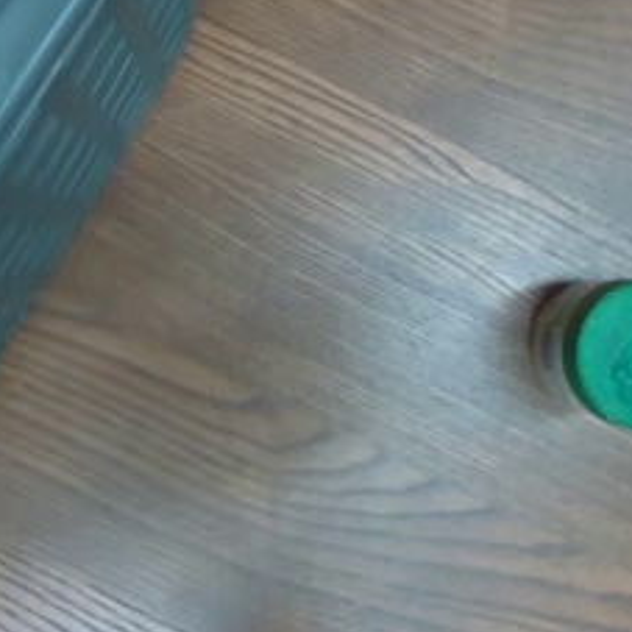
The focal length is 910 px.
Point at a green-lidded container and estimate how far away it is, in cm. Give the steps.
Location: (622, 332)
Endpoints: (626, 282), (626, 427)
Span in pixels = 427 - 282 = 145 px
Physical span: about 6.3 cm
Depth = focal length * physical span / span in pixels = 910 * 6.3 / 145 = 39.5 cm
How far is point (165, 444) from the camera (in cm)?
45.5
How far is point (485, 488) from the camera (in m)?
0.466
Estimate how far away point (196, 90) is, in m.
0.474
